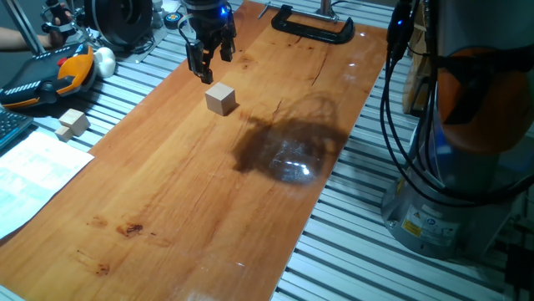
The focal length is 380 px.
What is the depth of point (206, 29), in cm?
73.3
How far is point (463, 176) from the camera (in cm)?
65.2
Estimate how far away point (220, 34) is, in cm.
78.1
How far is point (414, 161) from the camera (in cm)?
70.4
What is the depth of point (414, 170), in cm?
70.0
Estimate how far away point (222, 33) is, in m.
0.78
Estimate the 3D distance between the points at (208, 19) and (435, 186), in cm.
51.0
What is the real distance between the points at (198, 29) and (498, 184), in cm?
60.8
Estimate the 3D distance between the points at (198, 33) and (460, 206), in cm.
57.4
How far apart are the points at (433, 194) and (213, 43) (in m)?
0.50
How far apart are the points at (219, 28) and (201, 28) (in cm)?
3.5
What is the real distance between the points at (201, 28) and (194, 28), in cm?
1.7
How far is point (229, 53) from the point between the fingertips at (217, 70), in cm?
4.9
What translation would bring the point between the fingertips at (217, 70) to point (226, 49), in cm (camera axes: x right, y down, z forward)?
2.0, -4.7, 0.4
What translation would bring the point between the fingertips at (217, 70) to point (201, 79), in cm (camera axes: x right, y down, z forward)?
-2.8, 2.6, -4.2
